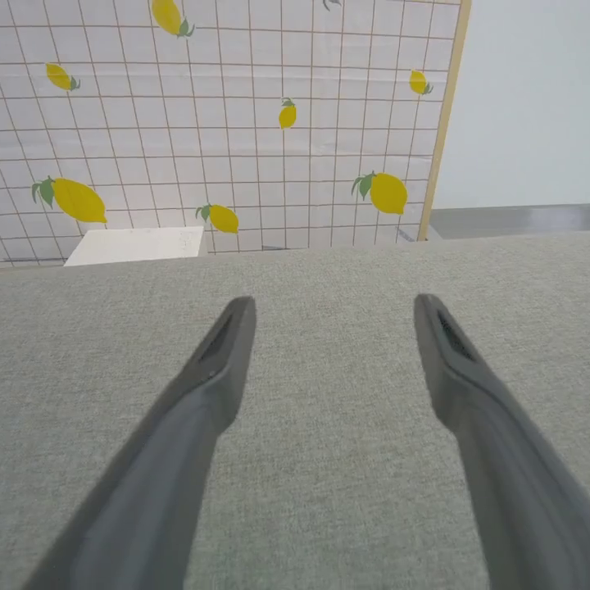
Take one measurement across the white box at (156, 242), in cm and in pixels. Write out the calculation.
Actual size ~ 23.0 cm
Edge pixels: (75, 248), (202, 239)
Apparent size = sqrt((202 - 75)**2 + (248 - 239)**2) = 127 px
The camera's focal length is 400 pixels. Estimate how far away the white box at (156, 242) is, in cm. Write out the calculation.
Distance from the camera = focal length * actual size / apparent size = 400 * 23.0 / 127 = 72.4 cm
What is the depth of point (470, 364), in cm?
9.1
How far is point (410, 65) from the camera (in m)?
0.691
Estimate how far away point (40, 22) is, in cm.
57.7
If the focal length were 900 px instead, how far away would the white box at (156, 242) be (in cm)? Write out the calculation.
Distance from the camera = focal length * actual size / apparent size = 900 * 23.0 / 127 = 163.0 cm
